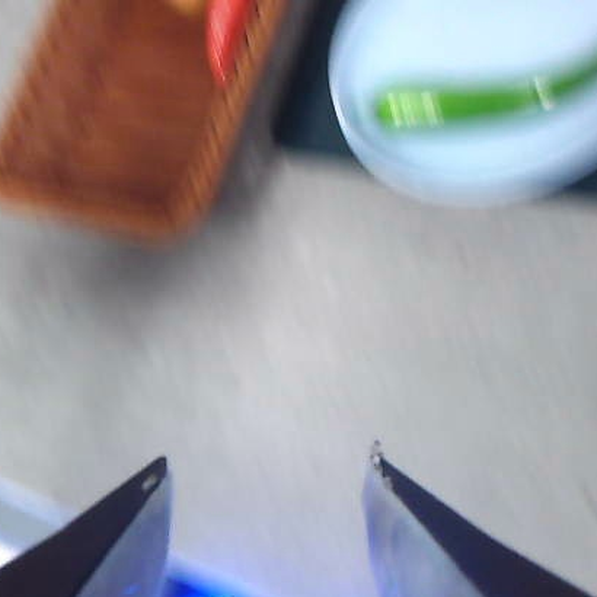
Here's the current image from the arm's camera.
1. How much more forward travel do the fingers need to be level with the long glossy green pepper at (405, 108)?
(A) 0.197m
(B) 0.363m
(B)
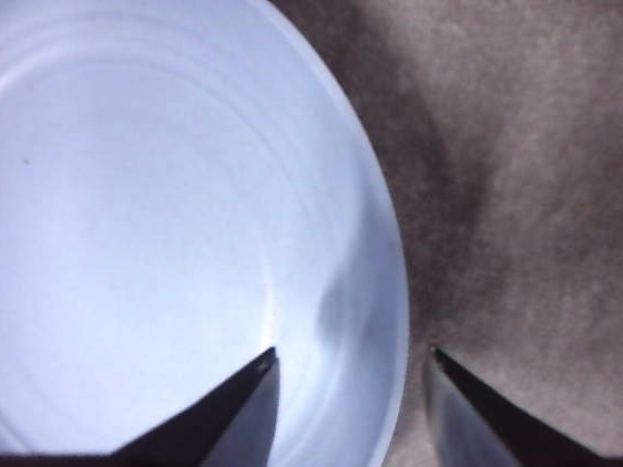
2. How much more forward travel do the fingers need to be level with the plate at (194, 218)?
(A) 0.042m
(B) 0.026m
(A)
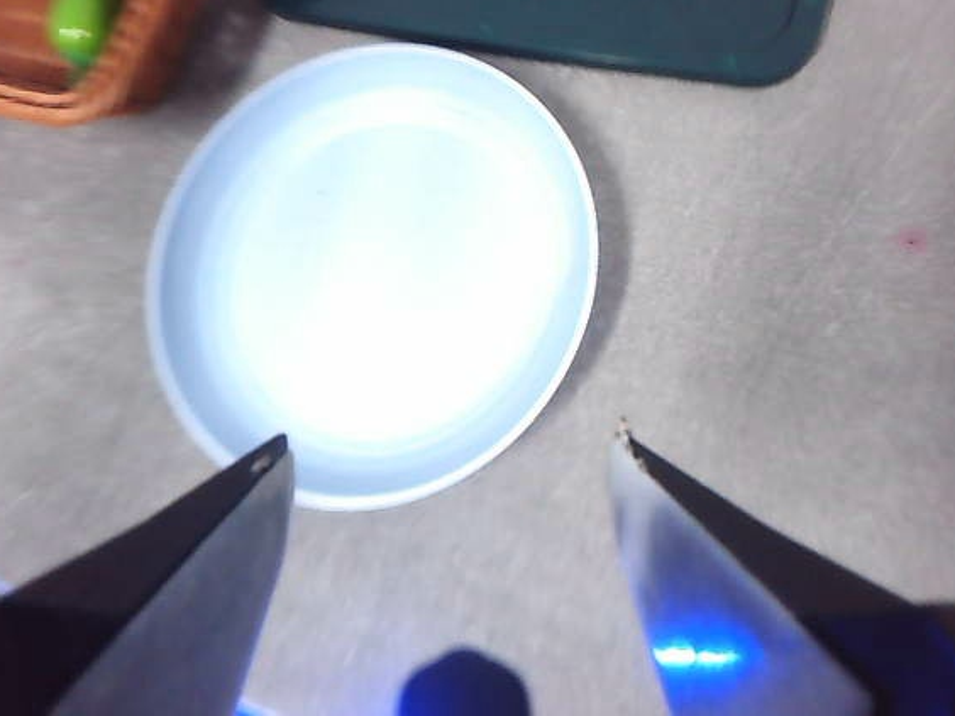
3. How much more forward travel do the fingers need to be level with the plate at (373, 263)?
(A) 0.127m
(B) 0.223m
(B)
